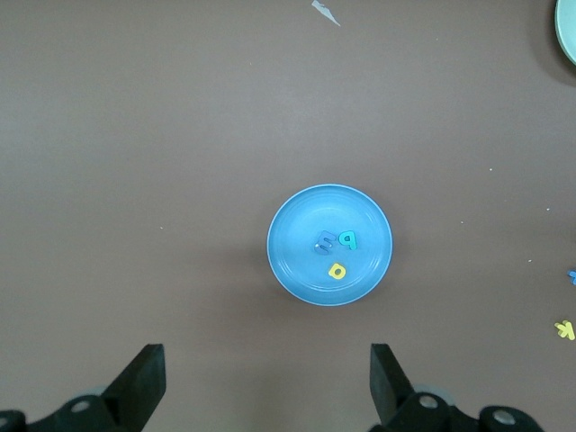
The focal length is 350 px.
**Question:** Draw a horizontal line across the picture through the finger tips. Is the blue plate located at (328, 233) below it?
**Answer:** no

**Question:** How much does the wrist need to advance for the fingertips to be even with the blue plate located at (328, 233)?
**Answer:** 40.4 cm

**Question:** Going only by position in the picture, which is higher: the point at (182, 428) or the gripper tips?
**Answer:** the gripper tips

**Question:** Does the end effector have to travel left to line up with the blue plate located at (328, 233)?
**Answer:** no

